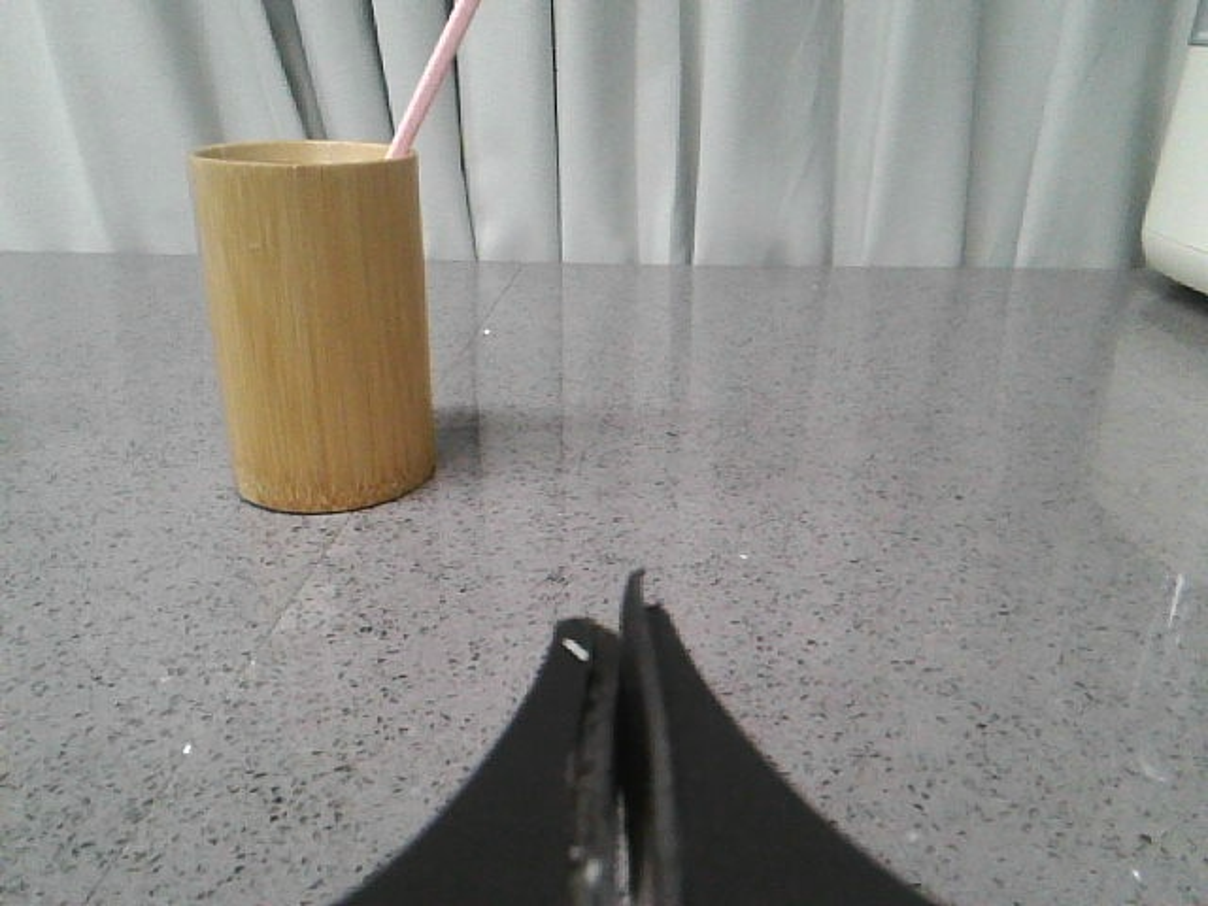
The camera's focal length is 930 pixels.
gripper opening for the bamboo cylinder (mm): 77
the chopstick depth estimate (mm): 349
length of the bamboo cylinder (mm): 151
